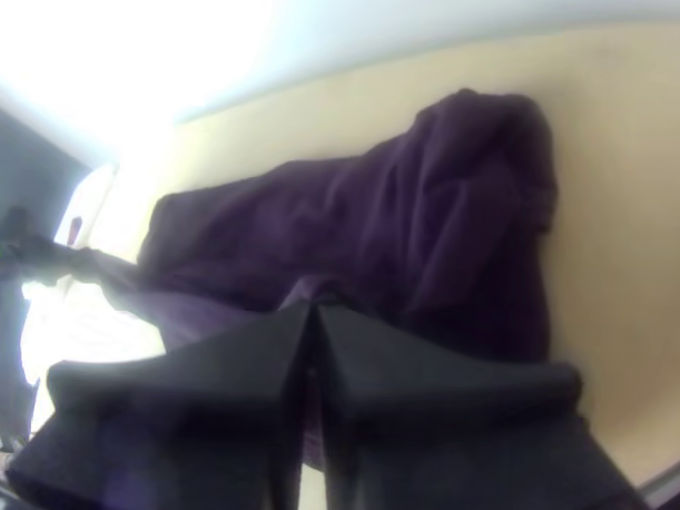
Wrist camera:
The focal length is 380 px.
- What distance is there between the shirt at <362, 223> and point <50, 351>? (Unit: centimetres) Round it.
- 75 cm
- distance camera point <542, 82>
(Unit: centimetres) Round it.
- 28 cm
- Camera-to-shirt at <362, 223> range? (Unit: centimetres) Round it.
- 28 cm
